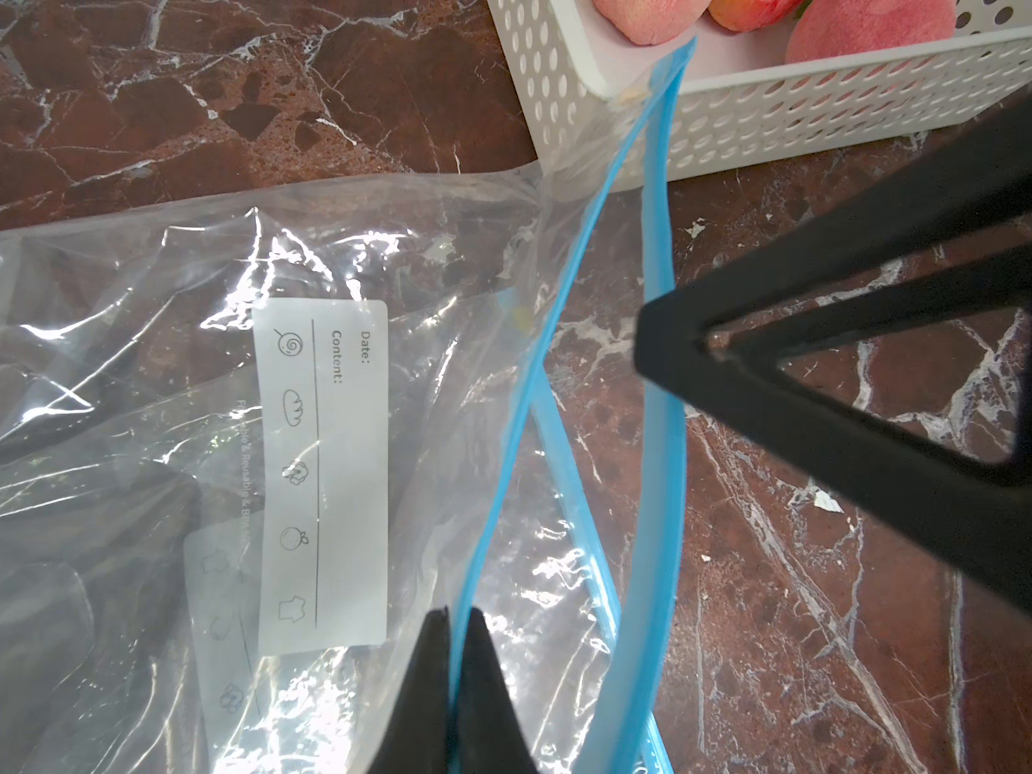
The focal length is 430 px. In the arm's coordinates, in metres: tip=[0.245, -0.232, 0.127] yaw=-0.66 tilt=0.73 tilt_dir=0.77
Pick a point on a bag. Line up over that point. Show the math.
Bag: pixel (76, 404)
Going straight down, the gripper lands at: (426, 561)
Gap right in the image ≈ -0.168 m
Gap up in the image ≈ 0.070 m
Image right, in the arm's axes = (cos(yaw), sin(yaw)) = (cos(-0.66), sin(-0.66)) = (0.790, -0.613)
Image up, in the arm's axes = (-sin(yaw), cos(yaw)) = (0.613, 0.790)
Move = gap right × image right + gap up × image up = -0.168 × (0.790, -0.613) + 0.070 × (0.613, 0.790) = (-0.090, 0.158) m
New position = tip + move = (0.245, -0.232) + (-0.090, 0.158) = (0.155, -0.074) m
Length of the move = √((-0.090)² + 0.158²) = 0.182 m
Lined up already (within 0.02 m)? 0.182 ≥ 0.02, so no
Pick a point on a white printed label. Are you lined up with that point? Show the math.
White printed label: pixel (342, 538)
Going straight down, the gripper lands at: (426, 561)
Gap right in the image ≈ -0.039 m
Gap up in the image ≈ 0.011 m
Image right, in the arm's axes = (cos(yaw), sin(yaw)) = (cos(-0.66), sin(-0.66)) = (0.790, -0.613)
Image up, in the arm's axes = (-sin(yaw), cos(yaw)) = (0.613, 0.790)
Move = gap right × image right + gap up × image up = -0.039 × (0.790, -0.613) + 0.011 × (0.613, 0.790) = (-0.024, 0.033) m
New position = tip + move = (0.245, -0.232) + (-0.024, 0.033) = (0.221, -0.199) m
Length of the move = √((-0.024)² + 0.033²) = 0.041 m
Lined up (within 0.02 m)? 0.041 ≥ 0.02, so no
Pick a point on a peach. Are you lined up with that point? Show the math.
Peach: pixel (841, 28)
Going straight down, the gripper lands at: (426, 561)
Gap right in the image ≈ 0.224 m
Gap up in the image ≈ 0.263 m
Image right, in the arm's axes = (cos(yaw), sin(yaw)) = (cos(-0.66), sin(-0.66)) = (0.790, -0.613)
Image up, in the arm's axes = (-sin(yaw), cos(yaw)) = (0.613, 0.790)
Move = gap right × image right + gap up × image up = 0.224 × (0.790, -0.613) + 0.263 × (0.613, 0.790) = (0.338, 0.070) m
New position = tip + move = (0.245, -0.232) + (0.338, 0.070) = (0.583, -0.162) m
Length of the move = √(0.338² + 0.070²) = 0.345 m
Lined up (within 0.02 m)? 0.345 ≥ 0.02, so no
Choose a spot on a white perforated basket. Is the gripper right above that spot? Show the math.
White perforated basket: pixel (760, 111)
Going straight down, the gripper lands at: (426, 561)
Gap right in the image ≈ 0.159 m
Gap up in the image ≈ 0.199 m
Image right, in the arm's axes = (cos(yaw), sin(yaw)) = (cos(-0.66), sin(-0.66)) = (0.790, -0.613)
Image up, in the arm's axes = (-sin(yaw), cos(yaw)) = (0.613, 0.790)
Move = gap right × image right + gap up × image up = 0.159 × (0.790, -0.613) + 0.199 × (0.613, 0.790) = (0.248, 0.060) m
New position = tip + move = (0.245, -0.232) + (0.248, 0.060) = (0.493, -0.172) m
Length of the move = √(0.248² + 0.060²) = 0.255 m
Lined up (within 0.02 m)? 0.255 ≥ 0.02, so no
